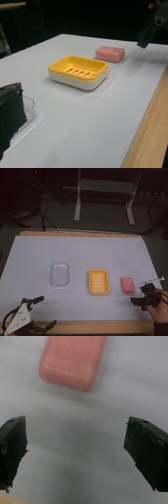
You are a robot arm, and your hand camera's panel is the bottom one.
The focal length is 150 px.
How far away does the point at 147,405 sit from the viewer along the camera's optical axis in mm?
167

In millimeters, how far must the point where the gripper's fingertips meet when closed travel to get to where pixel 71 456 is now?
49

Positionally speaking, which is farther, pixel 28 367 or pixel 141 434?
pixel 28 367

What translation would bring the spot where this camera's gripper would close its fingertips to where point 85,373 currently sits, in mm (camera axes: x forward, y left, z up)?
(20, -10, 46)

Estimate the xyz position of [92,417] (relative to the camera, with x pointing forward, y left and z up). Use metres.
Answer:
(0.158, -0.007, 0.002)

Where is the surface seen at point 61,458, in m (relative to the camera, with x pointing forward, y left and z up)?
(0.150, 0.023, -0.039)

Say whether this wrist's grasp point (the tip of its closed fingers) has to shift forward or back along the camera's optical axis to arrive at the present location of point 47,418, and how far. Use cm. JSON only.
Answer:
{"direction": "forward", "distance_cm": 4.0}

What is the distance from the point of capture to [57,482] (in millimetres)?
147

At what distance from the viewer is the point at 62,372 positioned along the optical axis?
0.425ft

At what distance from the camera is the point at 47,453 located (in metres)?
0.15

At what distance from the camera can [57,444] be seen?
0.15 metres

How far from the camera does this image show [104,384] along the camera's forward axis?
164 mm

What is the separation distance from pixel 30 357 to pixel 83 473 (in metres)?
0.13

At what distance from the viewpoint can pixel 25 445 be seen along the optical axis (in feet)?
0.31

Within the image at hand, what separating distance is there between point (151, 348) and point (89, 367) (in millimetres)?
84

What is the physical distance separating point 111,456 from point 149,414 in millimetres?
58

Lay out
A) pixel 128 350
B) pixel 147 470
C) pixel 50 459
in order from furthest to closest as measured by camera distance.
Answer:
pixel 128 350, pixel 50 459, pixel 147 470

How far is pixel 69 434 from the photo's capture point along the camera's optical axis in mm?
153

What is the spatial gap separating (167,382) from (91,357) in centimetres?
9.0

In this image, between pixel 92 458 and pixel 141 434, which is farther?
pixel 92 458

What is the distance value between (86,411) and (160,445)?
91mm

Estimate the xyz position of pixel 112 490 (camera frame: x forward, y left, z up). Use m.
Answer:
(0.153, -0.027, -0.068)

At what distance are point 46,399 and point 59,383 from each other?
0.03 m

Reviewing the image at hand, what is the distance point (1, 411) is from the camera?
147 mm

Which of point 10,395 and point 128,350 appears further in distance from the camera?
point 128,350

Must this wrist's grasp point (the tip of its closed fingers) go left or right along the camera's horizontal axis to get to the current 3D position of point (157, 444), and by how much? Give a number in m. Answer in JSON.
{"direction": "right", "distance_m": 0.043}

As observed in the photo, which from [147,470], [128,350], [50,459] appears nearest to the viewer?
[147,470]
